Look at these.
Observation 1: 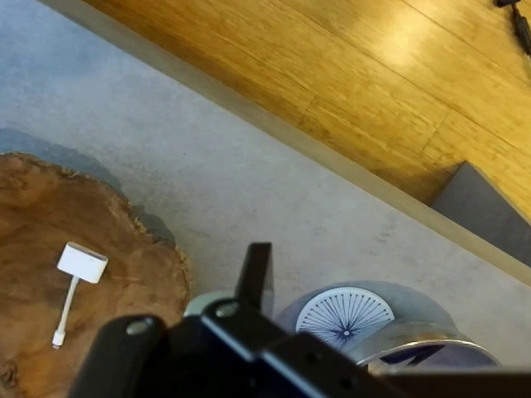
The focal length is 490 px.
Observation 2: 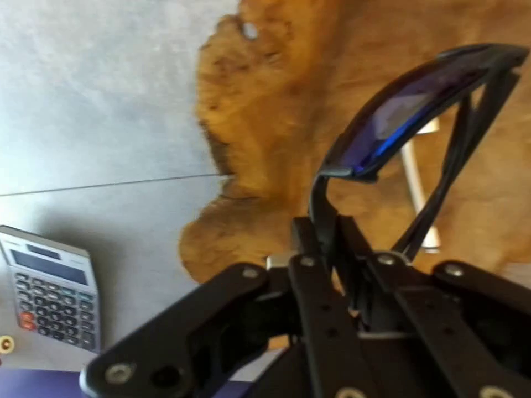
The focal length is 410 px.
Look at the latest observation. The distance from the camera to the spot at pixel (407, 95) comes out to 13.8 centimetres.
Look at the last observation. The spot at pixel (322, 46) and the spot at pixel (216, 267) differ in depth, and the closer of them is the spot at pixel (322, 46).
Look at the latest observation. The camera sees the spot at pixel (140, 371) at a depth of 8.3 centimetres.
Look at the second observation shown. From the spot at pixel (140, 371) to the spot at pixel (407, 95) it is 11.5 centimetres.
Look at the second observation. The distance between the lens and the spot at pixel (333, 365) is 7.6 centimetres.
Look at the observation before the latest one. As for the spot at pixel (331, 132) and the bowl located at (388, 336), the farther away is the spot at pixel (331, 132).
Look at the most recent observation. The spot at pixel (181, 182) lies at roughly 34.7 centimetres from the camera.
